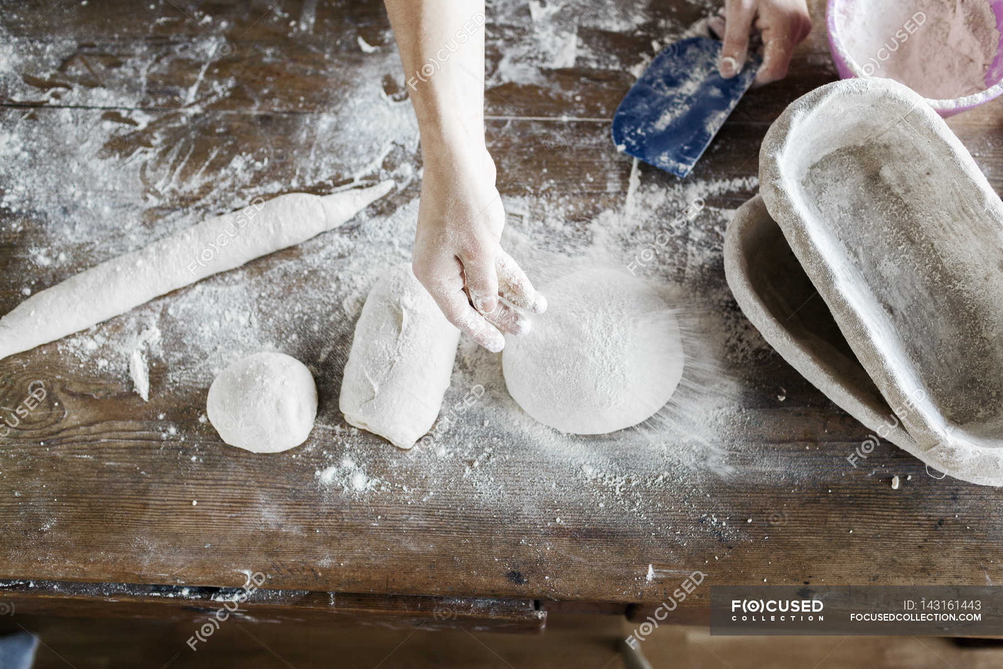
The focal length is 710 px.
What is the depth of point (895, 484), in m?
0.569
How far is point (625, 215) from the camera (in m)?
0.621
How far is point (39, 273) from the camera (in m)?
0.624
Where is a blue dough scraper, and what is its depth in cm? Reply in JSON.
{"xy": [679, 105], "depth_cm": 62.4}
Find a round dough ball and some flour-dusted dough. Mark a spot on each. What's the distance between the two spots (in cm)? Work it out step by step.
Round dough ball: at (596, 354), depth ≈ 54.2 cm
Flour-dusted dough: at (398, 361), depth ≈ 55.2 cm
Offset across the image ≈ 15.2 cm
Depth offset = 55.2 - 54.2 = 1.0 cm
Straight-line distance = √(offset across the image² + depth offset²) = √(15.2² + 1.0²) = 15.2 cm
